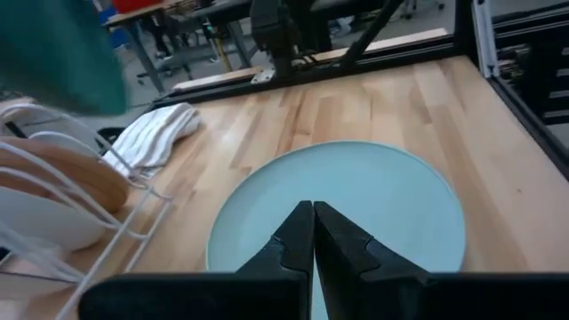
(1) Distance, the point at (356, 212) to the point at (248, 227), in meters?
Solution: 0.130 meters
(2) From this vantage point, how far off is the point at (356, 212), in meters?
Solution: 0.324 meters
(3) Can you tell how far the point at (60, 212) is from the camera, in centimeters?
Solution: 31.0 centimeters
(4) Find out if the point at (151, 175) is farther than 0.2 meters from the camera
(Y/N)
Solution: Y
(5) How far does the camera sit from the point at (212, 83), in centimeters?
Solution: 76.8 centimeters
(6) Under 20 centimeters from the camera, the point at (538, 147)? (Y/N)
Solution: N
